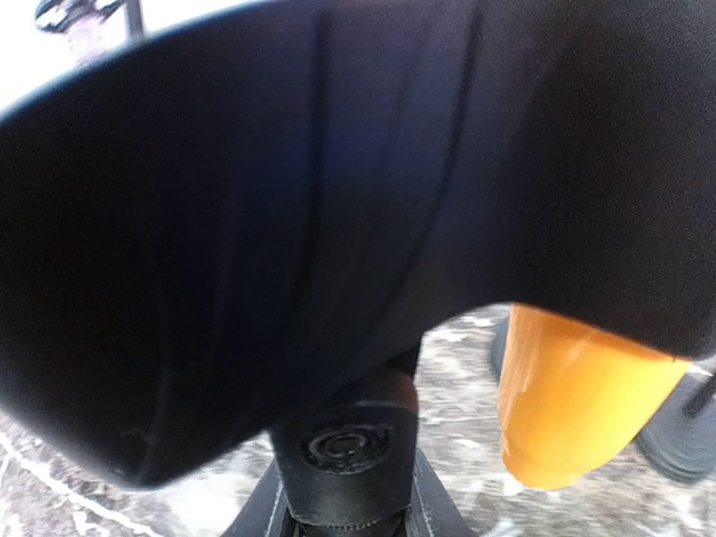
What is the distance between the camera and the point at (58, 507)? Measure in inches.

8 inches

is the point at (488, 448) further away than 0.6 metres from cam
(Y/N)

N

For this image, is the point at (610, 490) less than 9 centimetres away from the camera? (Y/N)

N

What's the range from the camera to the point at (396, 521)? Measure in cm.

6 centimetres

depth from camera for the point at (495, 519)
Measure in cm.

20 centimetres

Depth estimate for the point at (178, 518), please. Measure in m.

0.20 metres

